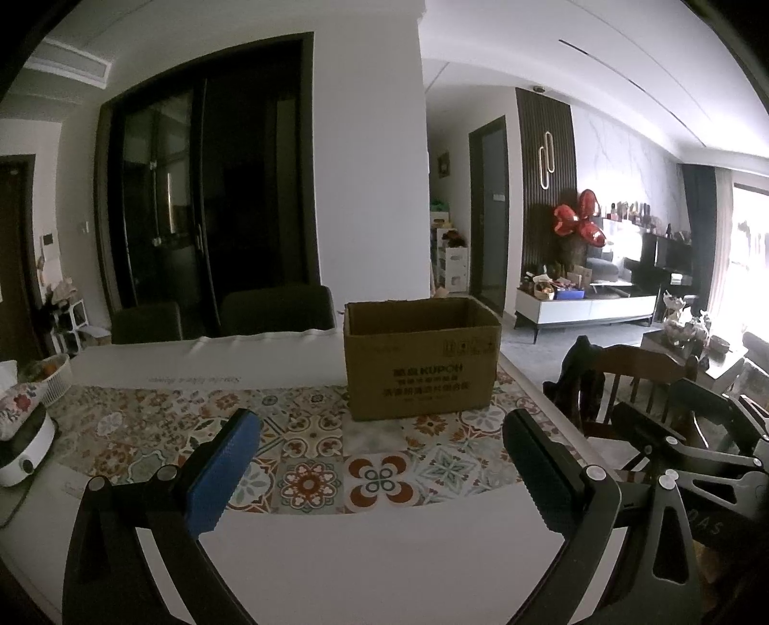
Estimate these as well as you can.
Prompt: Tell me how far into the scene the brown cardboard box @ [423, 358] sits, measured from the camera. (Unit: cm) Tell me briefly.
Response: About 41.6 centimetres from the camera.

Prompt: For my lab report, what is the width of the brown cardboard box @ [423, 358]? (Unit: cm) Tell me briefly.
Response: Something like 22.8 centimetres.

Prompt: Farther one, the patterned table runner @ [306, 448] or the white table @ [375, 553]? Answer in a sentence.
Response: That's the patterned table runner.

